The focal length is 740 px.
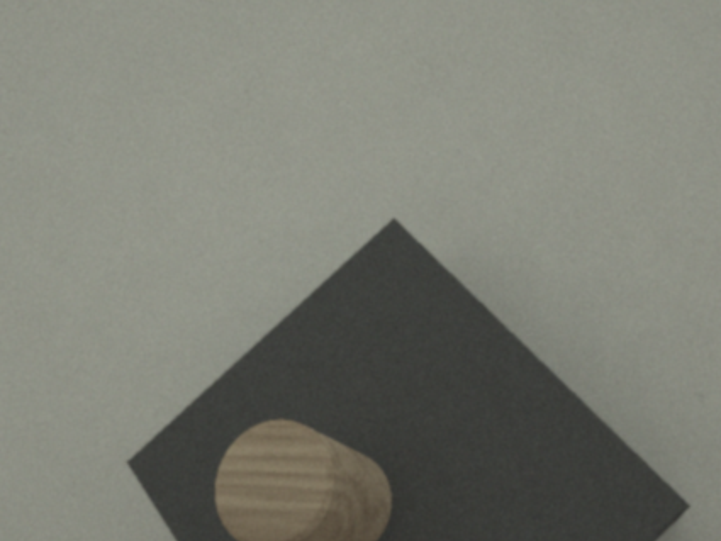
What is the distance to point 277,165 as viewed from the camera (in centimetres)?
29.1

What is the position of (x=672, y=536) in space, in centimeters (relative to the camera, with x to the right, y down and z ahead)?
(8.7, 7.4, 19.8)

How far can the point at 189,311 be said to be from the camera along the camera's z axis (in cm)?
27.8

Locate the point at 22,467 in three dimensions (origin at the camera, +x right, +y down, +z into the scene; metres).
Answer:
(-0.121, 0.071, 0.275)

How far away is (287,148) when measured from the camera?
11.51 inches

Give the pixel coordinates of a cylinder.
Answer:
(301, 492)

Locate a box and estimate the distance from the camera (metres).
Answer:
(453, 477), 0.186 metres

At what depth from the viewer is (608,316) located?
227 mm

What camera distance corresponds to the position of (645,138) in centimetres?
24.6

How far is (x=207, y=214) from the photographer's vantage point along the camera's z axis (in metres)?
0.292

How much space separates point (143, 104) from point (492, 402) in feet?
0.696

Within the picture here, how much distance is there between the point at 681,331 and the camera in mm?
218

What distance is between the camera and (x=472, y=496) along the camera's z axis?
0.599 ft
